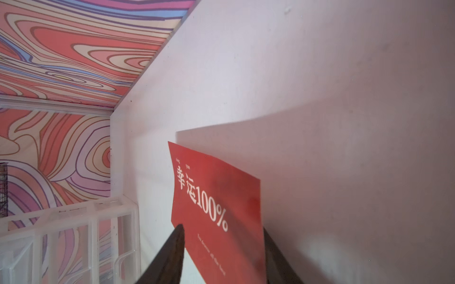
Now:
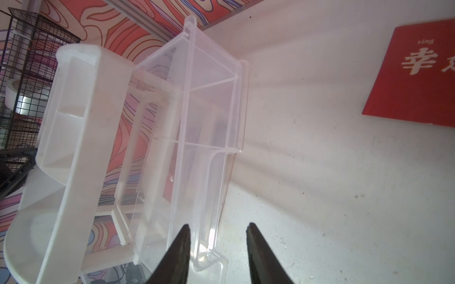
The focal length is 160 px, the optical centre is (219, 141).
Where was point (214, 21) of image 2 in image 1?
[124, 95]
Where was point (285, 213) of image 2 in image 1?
out of view
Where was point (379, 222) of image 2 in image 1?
out of view
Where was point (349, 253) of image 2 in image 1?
out of view
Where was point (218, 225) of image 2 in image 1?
out of view
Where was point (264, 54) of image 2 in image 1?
[138, 141]
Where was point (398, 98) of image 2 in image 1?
hidden
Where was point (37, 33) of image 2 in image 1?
out of view
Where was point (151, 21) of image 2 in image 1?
[79, 106]
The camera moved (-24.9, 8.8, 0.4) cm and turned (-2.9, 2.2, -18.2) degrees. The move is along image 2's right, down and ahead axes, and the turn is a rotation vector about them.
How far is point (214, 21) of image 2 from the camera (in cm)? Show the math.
Same point in image 1: (124, 95)
Lens distortion: small, but non-square pixels can throw off triangulation
Depth by eye ≈ 49.4 cm
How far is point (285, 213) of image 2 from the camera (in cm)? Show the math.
Same point in image 1: out of view, so can't triangulate
Depth by eye ≈ 22.3 cm
